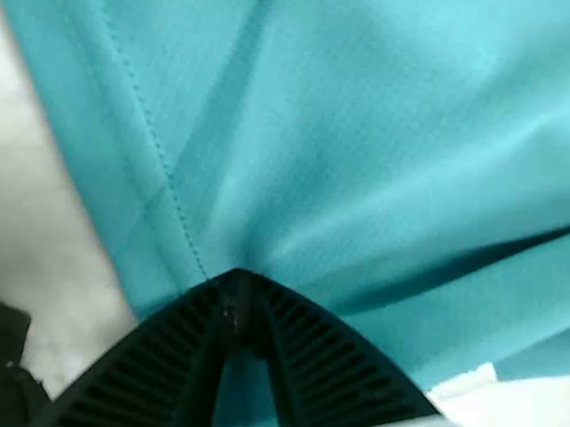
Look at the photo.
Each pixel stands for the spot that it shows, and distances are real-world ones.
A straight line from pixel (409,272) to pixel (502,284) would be 0.9 inches long.
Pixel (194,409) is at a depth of 3.5 inches.
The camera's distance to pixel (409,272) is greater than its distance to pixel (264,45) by 1.2 inches.
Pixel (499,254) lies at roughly 5.3 inches from the camera.
